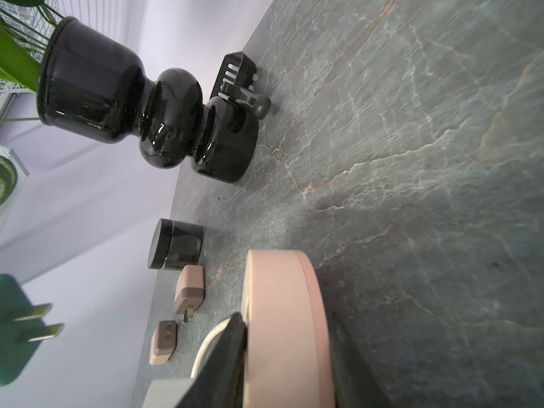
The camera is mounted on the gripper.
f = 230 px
**Question:** Which is nearer in depth, the surface at [530, 382] or the surface at [97, 39]?
**Answer:** The surface at [530, 382]

**Question:** How far away from the viewer does the surface at [79, 158] sit in cm? Roughly is fine.
**Answer:** ~59 centimeters

**Question:** I want the one farther from the camera, the surface at [539, 368] or the surface at [101, 237].
**Answer:** The surface at [101, 237]

**Question:** Hey, which is nearer the camera, the surface at [442, 32] or the surface at [211, 300]?
**Answer:** The surface at [442, 32]

**Question:** Q: distance between the surface at [211, 300] and the surface at [79, 158] in cm? Roughly is fine.
**Answer:** ~56 centimeters

